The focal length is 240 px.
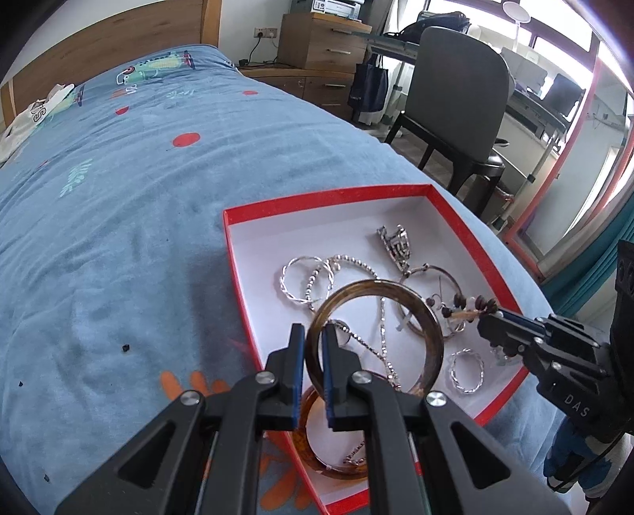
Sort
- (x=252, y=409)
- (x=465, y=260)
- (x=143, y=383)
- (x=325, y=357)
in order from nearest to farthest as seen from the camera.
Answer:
(x=252, y=409) < (x=325, y=357) < (x=143, y=383) < (x=465, y=260)

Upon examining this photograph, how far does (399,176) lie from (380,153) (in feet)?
0.220

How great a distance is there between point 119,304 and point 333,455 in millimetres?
185

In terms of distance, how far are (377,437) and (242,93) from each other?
2.197 ft

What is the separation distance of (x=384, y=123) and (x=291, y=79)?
0.770 m

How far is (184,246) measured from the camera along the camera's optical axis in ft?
0.598

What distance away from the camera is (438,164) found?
4.861 feet

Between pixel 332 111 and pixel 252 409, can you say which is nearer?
pixel 252 409

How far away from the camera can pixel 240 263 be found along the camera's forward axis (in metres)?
0.181

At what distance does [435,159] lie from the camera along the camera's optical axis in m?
1.502

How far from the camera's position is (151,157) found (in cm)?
25.8

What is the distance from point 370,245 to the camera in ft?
0.695

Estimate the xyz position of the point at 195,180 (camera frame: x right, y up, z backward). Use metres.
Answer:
(-0.130, 0.095, -0.233)

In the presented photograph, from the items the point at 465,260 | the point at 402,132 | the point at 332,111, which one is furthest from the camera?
the point at 402,132

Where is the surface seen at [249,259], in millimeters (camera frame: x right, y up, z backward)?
(-50, 5, -184)

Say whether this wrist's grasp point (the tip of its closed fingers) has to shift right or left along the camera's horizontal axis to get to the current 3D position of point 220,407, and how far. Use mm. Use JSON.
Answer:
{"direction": "left", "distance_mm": 31}

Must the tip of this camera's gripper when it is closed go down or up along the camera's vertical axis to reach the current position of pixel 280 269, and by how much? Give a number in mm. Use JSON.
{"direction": "up", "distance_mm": 32}

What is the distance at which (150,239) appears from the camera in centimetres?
18.1

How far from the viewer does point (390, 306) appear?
0.597 ft

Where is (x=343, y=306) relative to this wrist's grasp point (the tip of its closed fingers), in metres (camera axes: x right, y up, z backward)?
(0.022, 0.005, -0.046)

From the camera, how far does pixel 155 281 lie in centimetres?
15.9

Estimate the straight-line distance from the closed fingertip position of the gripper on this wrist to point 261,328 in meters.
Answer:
0.045

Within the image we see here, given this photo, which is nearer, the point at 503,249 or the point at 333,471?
the point at 333,471

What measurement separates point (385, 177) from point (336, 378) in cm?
27.7

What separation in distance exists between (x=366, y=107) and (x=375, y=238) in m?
1.504

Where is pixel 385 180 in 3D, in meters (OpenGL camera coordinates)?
(0.091, 0.109, -0.285)

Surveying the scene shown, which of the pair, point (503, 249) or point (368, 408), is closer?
point (368, 408)
